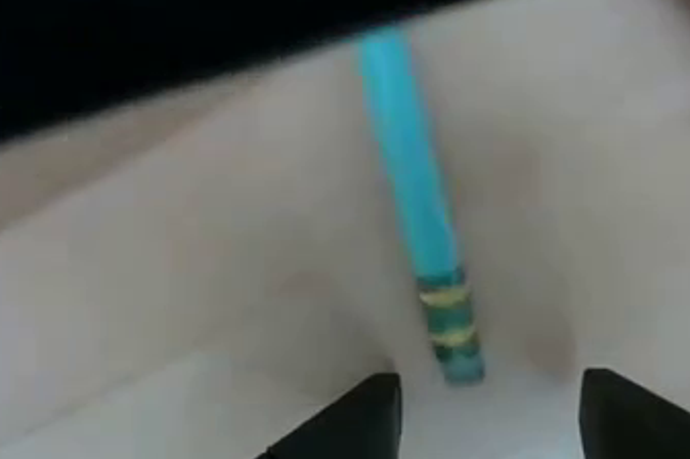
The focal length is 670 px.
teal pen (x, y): (418, 199)
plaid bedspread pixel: not in view
